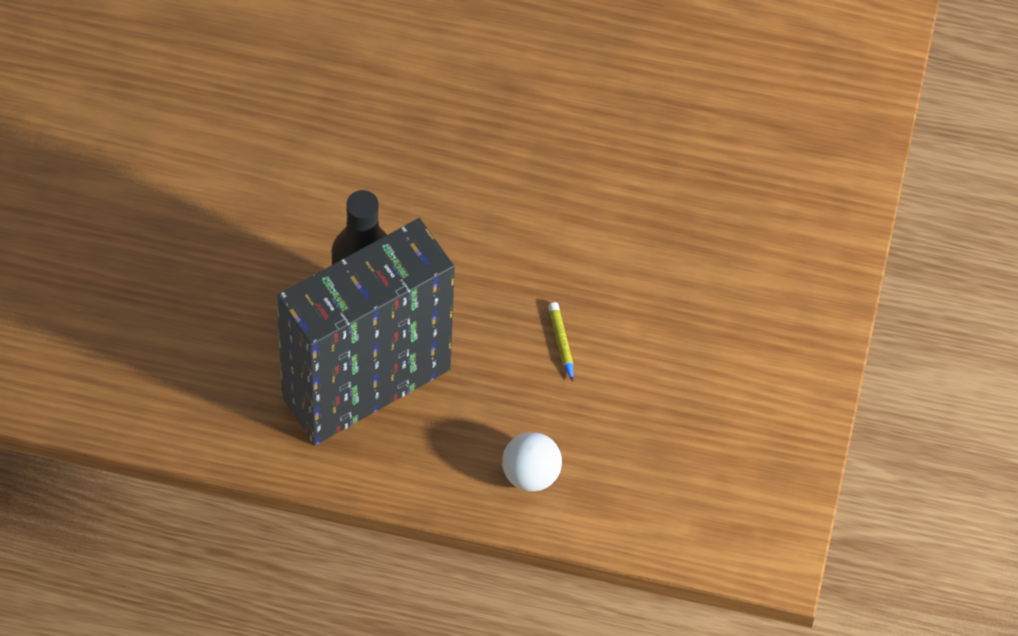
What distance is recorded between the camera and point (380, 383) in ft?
11.15

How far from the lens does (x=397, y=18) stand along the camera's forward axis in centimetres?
365.7

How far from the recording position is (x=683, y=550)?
3392 millimetres

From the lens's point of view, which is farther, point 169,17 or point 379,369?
point 169,17

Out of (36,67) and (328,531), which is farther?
(328,531)

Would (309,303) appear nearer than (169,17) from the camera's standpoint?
Yes

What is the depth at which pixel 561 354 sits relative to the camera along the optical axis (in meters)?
3.48

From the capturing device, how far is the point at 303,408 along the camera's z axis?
3392mm

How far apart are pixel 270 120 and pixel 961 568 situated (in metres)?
1.04

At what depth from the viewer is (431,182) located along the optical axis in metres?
3.57

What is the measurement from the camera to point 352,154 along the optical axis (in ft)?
11.75

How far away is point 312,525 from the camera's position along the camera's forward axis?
4.10 metres

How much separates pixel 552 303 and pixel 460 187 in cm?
16.4

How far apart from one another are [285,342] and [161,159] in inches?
13.30

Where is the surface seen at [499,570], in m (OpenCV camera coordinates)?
(-0.011, 0.291, 4.079)

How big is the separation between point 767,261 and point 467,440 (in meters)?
0.36

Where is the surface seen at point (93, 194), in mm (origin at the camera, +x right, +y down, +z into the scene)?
(-416, -124, 3550)
